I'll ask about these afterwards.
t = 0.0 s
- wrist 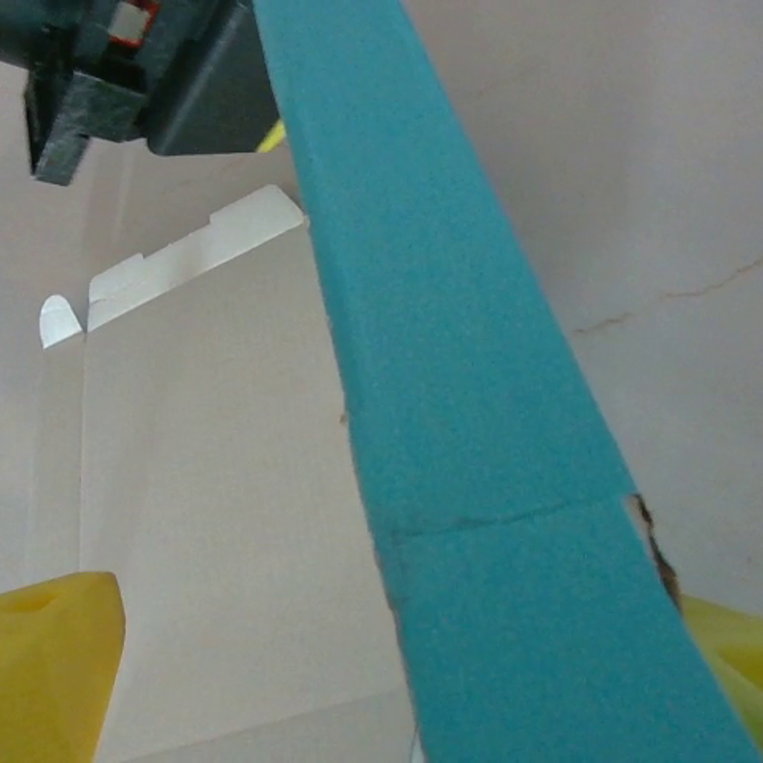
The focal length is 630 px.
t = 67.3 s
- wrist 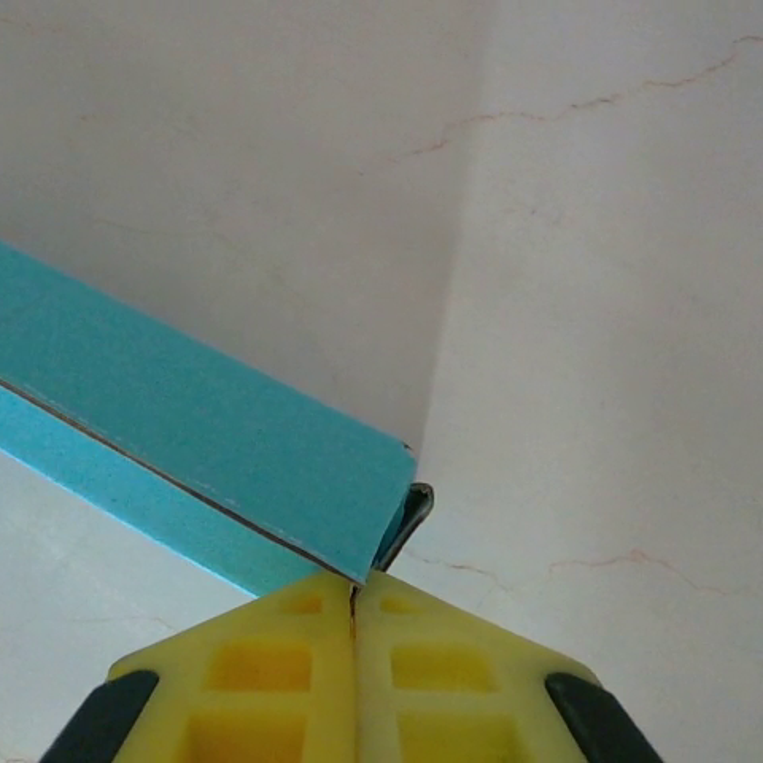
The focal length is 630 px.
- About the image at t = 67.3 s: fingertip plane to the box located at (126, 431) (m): 0.006
